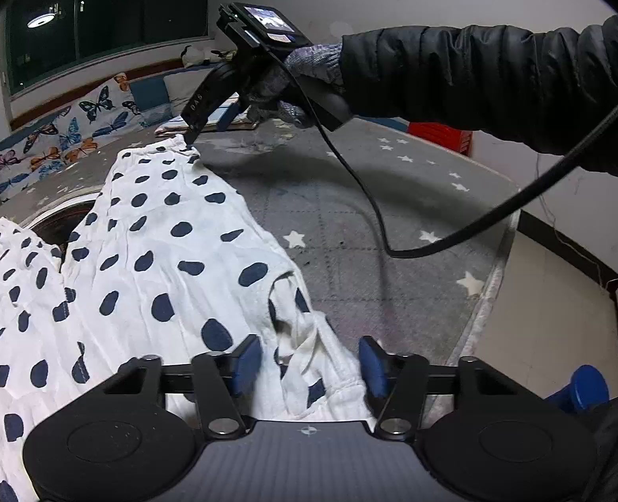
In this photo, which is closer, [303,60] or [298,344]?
[298,344]

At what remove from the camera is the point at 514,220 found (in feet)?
0.976

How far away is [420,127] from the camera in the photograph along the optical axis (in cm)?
133.3

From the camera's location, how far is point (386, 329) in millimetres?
179

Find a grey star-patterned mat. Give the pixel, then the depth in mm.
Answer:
[367, 229], 262 mm

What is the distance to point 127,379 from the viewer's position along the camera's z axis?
0.244ft

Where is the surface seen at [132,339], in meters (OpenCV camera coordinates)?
(-0.106, 0.052, 0.150)

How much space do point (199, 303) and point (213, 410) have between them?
0.116 m

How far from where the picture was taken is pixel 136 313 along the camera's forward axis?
0.541 ft

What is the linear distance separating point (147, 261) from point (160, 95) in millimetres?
2025

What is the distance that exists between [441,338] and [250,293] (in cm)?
12.6

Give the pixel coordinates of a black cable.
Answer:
(482, 222)

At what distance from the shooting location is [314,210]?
11.15 inches

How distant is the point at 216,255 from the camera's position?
20.6 cm

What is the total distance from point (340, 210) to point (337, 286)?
0.102 metres

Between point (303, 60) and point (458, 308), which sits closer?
point (458, 308)

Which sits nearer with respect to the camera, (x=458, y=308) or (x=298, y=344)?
(x=298, y=344)

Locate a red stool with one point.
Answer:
[442,136]

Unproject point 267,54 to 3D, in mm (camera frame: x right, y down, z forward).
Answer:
(-39, -186, 234)

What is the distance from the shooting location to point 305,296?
177 mm
